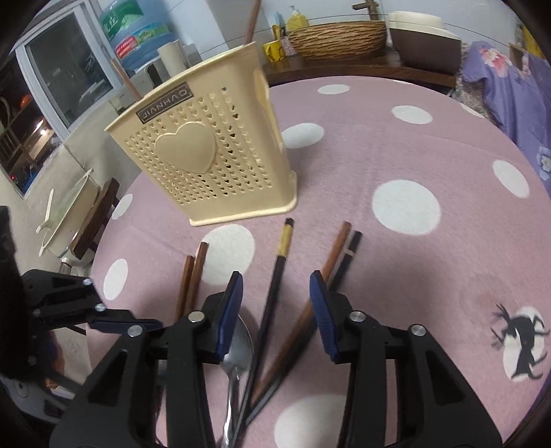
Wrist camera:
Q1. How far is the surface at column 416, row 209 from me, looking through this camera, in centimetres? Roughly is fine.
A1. 17 cm

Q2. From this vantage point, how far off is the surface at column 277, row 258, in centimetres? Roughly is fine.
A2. 18 cm

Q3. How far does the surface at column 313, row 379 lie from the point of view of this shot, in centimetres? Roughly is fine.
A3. 12 cm

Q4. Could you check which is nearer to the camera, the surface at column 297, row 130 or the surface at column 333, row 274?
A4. the surface at column 333, row 274

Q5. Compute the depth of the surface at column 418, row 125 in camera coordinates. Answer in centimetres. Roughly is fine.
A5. 24 cm

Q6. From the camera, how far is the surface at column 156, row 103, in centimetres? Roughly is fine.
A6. 12 cm

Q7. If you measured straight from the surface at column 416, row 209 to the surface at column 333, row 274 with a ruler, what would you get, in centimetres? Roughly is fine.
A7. 10 cm

